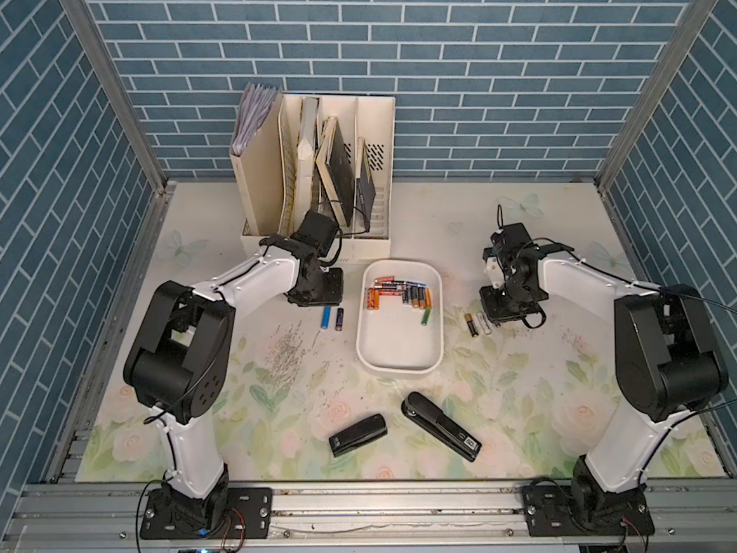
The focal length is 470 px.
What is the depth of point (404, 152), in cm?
119.2
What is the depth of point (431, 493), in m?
0.789
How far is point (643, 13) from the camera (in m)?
0.936
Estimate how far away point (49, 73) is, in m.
0.843
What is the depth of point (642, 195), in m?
1.118
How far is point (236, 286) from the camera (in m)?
0.565
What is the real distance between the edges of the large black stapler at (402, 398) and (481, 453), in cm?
15.7
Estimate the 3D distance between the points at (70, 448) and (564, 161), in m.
1.267
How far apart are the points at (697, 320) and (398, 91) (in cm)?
74.3
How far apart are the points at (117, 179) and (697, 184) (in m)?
1.240
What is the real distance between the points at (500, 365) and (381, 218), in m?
0.438
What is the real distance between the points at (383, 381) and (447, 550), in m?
0.280
